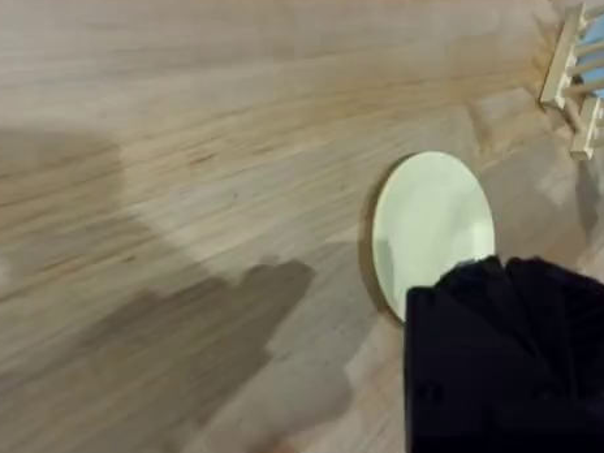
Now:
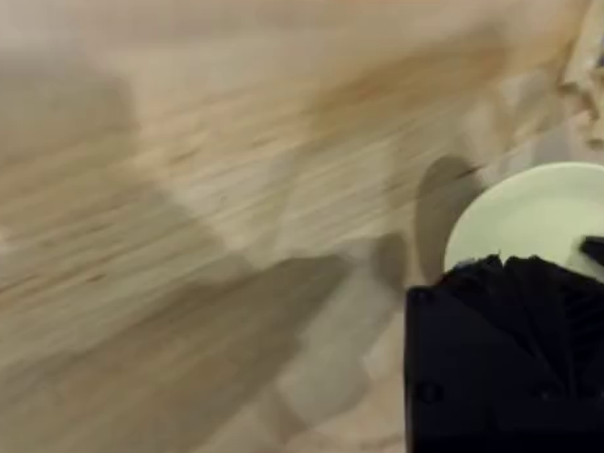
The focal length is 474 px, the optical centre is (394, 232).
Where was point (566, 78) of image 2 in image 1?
[545, 96]
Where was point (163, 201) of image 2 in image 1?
[184, 196]
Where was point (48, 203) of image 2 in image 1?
[93, 195]
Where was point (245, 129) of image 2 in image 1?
[252, 138]
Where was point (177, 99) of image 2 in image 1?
[196, 113]
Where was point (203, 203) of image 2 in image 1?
[217, 199]
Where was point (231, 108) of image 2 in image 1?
[240, 120]
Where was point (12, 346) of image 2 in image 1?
[62, 313]
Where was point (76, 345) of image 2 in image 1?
[112, 315]
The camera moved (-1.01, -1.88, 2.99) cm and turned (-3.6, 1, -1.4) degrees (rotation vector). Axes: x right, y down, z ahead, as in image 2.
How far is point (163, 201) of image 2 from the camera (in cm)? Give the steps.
In image 1: (184, 196)
Lens distortion: small
Corrected for the turn = (184, 196) rotated by (3.6, -1, 1.4) degrees = (174, 160)
Parallax in y = 160 − 201 = -41 px
Pixels from centre = 160 − 232 = -72 px
Depth = (focal length × move down − pixels from centre × move ahead) / parallax = (474 × (-1.88) − (-72) × 2.99) / (-41) = (-891.12 − (-215.28)) / (-41) = -675.84 / (-41) = 16.5 cm
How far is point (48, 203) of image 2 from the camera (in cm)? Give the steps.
In image 1: (93, 195)
Lens distortion: small
Corrected for the turn = (93, 195) rotated by (3.6, -1, 1.4) degrees = (80, 157)
Parallax in y = 157 − 203 = -46 px
Pixels from centre = 157 − 232 = -75 px
Depth = (focal length × move down − pixels from centre × move ahead) / parallax = (474 × (-1.88) − (-75) × 2.99) / (-46) = (-891.12 − (-224.25)) / (-46) = -666.87 / (-46) = 14.5 cm
